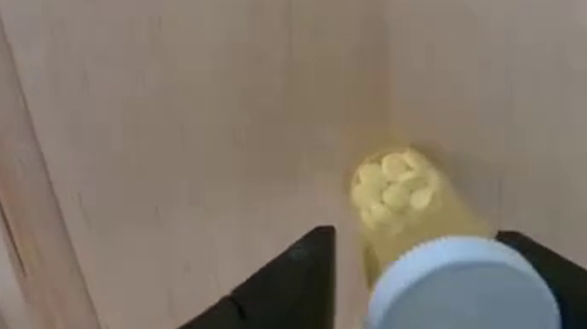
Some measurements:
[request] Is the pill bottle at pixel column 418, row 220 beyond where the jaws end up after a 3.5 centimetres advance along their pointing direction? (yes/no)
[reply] no
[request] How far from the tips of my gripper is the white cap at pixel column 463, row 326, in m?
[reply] about 0.034 metres
